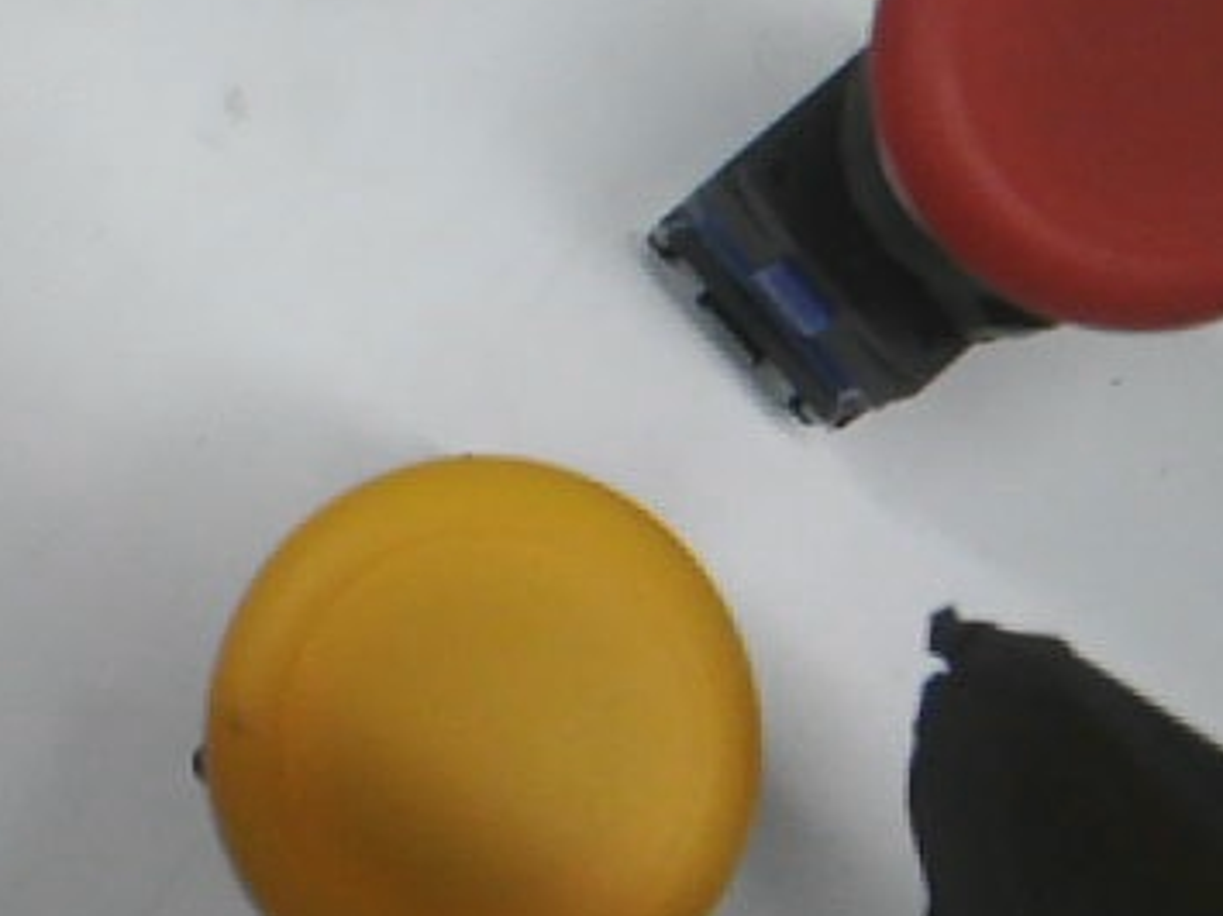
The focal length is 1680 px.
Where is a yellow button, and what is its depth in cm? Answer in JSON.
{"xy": [490, 717], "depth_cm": 11.5}
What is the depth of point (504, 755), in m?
0.114
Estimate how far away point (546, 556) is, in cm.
11.8
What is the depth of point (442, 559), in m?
0.117
